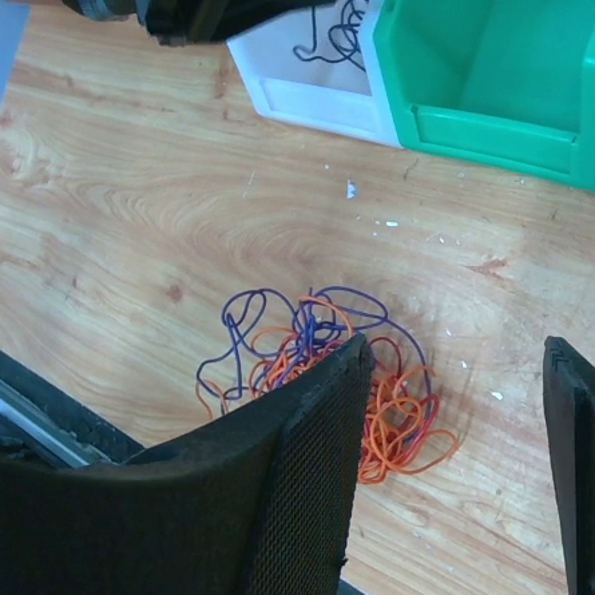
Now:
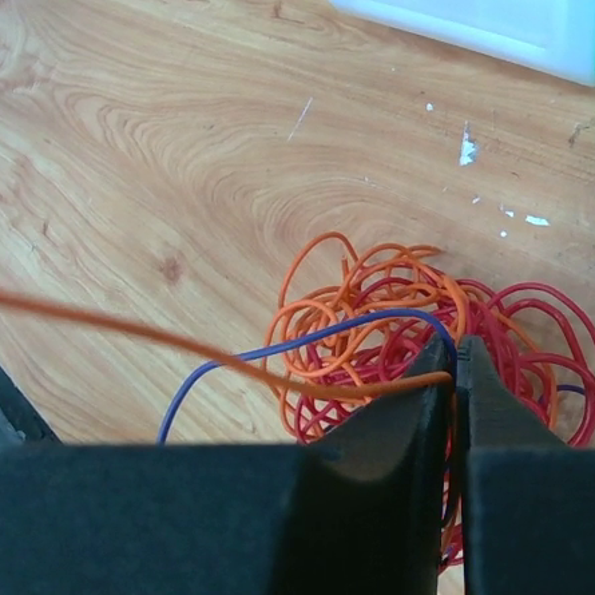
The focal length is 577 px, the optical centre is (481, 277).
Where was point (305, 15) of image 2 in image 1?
[244, 116]
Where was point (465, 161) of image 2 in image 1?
[350, 195]
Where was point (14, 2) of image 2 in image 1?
[21, 121]
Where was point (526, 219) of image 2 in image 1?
[386, 224]
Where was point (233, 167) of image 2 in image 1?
[209, 219]
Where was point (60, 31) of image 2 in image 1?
[65, 140]
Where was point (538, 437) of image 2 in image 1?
on the gripper
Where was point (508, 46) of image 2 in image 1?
[357, 132]
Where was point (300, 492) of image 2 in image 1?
on the gripper
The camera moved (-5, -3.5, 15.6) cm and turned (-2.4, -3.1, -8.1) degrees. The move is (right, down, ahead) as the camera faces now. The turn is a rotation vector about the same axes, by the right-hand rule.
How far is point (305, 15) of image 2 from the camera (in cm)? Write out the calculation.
In image 1: (244, 116)
Lens distortion: small
With the camera's turn undone = (244, 116) rotated by (2.4, 3.1, 8.1) degrees = (303, 63)
Disparity in y = 63 − 15 = 48 px
Pixels from centre = 63 − 277 = -214 px
Depth = (focal length × move down − pixels from centre × move ahead) / disparity = (577 × (-3.5) − (-214) × 15.6) / 48 = (-2019.5 − (-3338.4)) / 48 = 1318.9 / 48 = 27.5 cm
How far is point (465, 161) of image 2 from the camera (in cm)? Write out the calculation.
In image 1: (350, 195)
Lens distortion: small
With the camera's turn undone = (350, 195) rotated by (2.4, 3.1, 8.1) degrees = (396, 156)
Disparity in x = 396 − 465 = -69 px
Pixels from centre = 396 − 481 = -85 px
Depth = (focal length × move right − pixels from centre × move ahead) / disparity = (577 × (-5) − (-85) × 15.6) / (-69) = (-2885 − (-1326)) / (-69) = -1559 / (-69) = 22.6 cm
